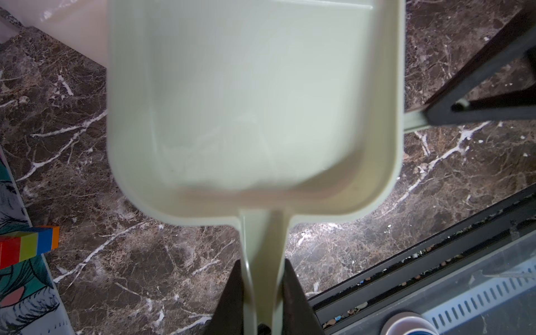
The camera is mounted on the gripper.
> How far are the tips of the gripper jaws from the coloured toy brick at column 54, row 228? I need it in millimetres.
388
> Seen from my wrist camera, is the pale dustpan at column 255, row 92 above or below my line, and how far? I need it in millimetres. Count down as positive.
-75
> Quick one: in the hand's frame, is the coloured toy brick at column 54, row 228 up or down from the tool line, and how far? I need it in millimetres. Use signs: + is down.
133
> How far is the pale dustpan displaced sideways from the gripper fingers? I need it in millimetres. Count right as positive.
-2
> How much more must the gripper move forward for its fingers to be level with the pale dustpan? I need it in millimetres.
34
